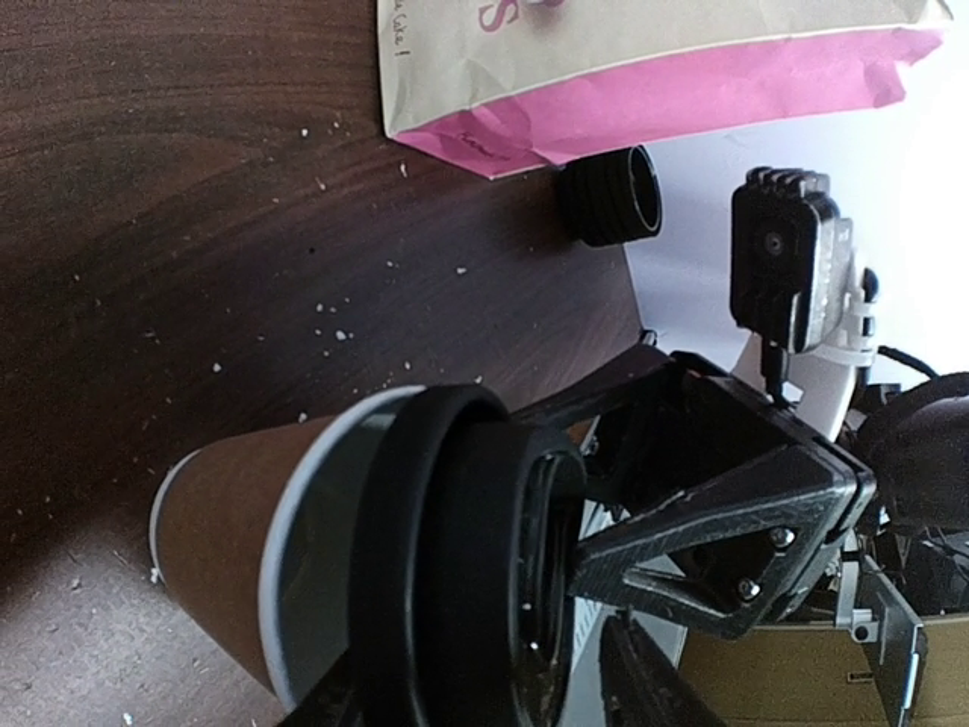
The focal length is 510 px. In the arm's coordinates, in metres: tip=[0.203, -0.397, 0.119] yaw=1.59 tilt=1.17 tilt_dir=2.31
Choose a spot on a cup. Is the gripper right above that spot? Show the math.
Cup: pixel (253, 514)
Going straight down, the gripper lands at: (224, 567)
Error right in the image ≈ -0.034 m (as if seen from straight overhead; perspective puts the point's pixel right of the landing spot)
Error up in the image ≈ 0.025 m
Image right, in the arm's axes = (cos(yaw), sin(yaw)) = (cos(1.59), sin(1.59)) = (-0.019, 1.000)
Image up, in the arm's axes = (-sin(yaw), cos(yaw)) = (-1.000, -0.019)
Move = error right × image right + error up × image up = -0.034 × (-0.019, 1.000) + 0.025 × (-1.000, -0.019) = (-0.024, -0.034) m
New position = tip + move = (0.203, -0.397) + (-0.024, -0.034) = (0.179, -0.431) m
Length of the move = √((-0.024)² + (-0.034)²) = 0.042 m
Lined up (within 0.02 m)? 0.042 ≥ 0.02, so no
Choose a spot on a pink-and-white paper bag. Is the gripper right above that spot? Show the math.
Pink-and-white paper bag: pixel (503, 87)
Going straight down, the gripper lands at: (224, 567)
Error right in the image ≈ 0.060 m
Error up in the image ≈ 0.202 m
Image right, in the arm's axes = (cos(yaw), sin(yaw)) = (cos(1.59), sin(1.59)) = (-0.019, 1.000)
Image up, in the arm's axes = (-sin(yaw), cos(yaw)) = (-1.000, -0.019)
Move = error right × image right + error up × image up = 0.060 × (-0.019, 1.000) + 0.202 × (-1.000, -0.019) = (-0.203, 0.056) m
New position = tip + move = (0.203, -0.397) + (-0.203, 0.056) = (0.000, -0.341) m
Length of the move = √((-0.203)² + 0.056²) = 0.211 m
Lined up (within 0.02 m)? 0.211 ≥ 0.02, so no
